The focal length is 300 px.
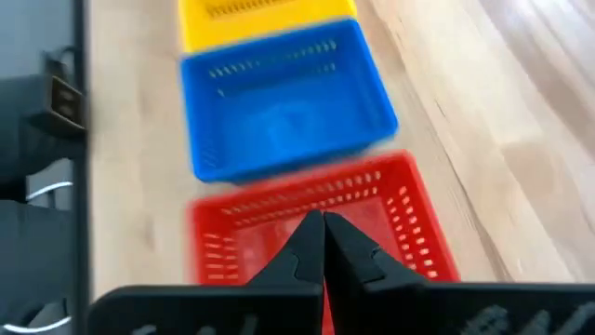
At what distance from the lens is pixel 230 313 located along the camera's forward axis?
3.5cm

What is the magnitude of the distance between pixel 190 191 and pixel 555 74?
38.1cm

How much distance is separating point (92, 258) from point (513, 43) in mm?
469

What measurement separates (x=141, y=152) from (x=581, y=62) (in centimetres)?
45.5

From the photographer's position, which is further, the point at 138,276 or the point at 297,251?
the point at 138,276

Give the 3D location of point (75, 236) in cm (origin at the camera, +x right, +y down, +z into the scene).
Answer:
(-20.5, 6.3, 27.7)

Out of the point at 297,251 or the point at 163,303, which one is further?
the point at 297,251

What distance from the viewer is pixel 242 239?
0.261 metres

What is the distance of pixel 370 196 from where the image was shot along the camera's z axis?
0.262 metres

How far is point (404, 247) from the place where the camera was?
0.244m

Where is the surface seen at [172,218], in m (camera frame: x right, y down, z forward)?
(-0.113, 0.045, 0.276)

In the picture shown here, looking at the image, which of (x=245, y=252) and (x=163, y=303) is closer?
(x=163, y=303)

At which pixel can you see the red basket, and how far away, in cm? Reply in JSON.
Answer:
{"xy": [400, 209], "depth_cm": 24.0}

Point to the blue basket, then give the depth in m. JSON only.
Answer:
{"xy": [283, 98], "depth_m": 0.301}

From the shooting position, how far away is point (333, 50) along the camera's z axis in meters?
0.276

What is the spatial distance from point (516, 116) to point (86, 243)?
42.3cm

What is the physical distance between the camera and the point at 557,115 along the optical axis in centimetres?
28.6

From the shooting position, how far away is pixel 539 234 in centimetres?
25.3

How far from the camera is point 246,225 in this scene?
0.260m
